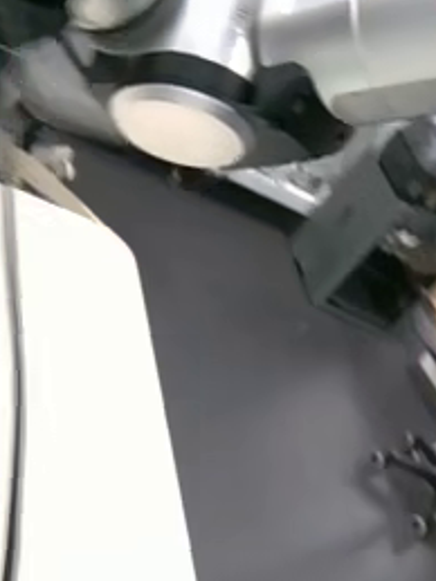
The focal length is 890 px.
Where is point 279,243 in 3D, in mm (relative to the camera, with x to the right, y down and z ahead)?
(233, -173, 3470)

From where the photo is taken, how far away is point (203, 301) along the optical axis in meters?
2.777

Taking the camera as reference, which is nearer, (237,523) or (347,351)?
(237,523)

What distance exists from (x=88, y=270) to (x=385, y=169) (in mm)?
2189

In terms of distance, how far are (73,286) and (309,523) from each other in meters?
1.478

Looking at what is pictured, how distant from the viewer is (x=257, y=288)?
121.90 inches

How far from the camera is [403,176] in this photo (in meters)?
3.000

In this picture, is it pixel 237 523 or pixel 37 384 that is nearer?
pixel 37 384

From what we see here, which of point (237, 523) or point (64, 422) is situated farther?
point (237, 523)

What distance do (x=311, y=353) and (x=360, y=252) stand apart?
37.7cm

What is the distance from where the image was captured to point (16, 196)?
1050mm

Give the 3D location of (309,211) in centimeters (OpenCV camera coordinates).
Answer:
(33.3, -28.4, 337.2)

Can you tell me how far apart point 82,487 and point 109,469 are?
0.144 ft

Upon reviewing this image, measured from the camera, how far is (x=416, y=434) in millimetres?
2970

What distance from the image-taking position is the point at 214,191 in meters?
3.432

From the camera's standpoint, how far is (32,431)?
758 millimetres

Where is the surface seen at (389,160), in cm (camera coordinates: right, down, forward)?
(56.8, -42.6, 306.3)

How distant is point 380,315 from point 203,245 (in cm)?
74.1

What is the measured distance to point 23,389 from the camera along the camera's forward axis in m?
0.758

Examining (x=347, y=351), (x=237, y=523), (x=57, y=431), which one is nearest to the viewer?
(x=57, y=431)

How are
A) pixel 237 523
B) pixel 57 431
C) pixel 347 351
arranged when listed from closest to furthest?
pixel 57 431
pixel 237 523
pixel 347 351

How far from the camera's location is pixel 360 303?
3.264 m

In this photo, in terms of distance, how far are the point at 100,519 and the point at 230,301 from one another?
2176mm
